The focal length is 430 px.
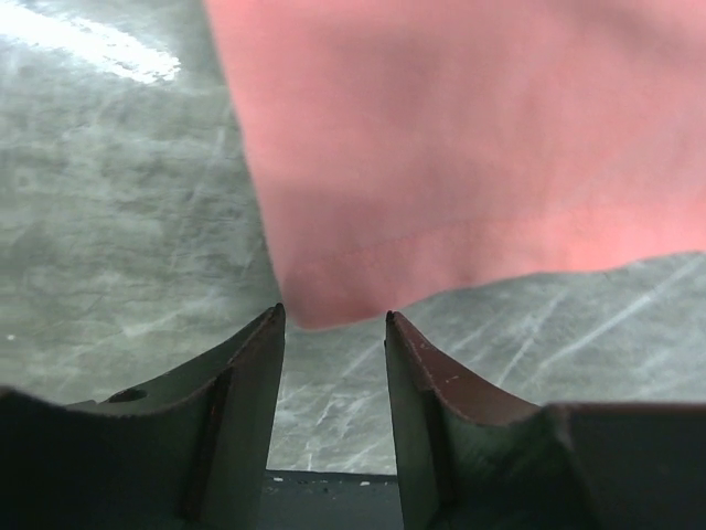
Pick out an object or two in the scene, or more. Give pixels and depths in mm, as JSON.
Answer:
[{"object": "pink shirt", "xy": [463, 145], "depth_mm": 132}]

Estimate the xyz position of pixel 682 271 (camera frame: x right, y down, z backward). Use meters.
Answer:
(0.142, 0.001, -0.183)

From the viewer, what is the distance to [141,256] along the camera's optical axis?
139mm

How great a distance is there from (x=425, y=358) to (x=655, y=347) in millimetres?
180

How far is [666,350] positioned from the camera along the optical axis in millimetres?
219

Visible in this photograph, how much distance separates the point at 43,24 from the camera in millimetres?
98

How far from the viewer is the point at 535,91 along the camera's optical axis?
0.125 metres

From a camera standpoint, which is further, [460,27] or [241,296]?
[241,296]

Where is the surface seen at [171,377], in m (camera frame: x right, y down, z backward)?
(-0.036, 0.022, -0.087)

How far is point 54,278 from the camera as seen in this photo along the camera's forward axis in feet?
0.456

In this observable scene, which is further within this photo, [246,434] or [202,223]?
[202,223]

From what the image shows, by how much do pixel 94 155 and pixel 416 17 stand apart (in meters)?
0.093

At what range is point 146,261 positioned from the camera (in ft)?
0.459

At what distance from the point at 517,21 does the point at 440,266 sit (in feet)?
0.264

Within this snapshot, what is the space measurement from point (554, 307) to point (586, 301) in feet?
0.048

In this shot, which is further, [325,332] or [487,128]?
[325,332]

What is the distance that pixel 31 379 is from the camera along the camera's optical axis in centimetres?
16.5

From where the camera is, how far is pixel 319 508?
25.5cm
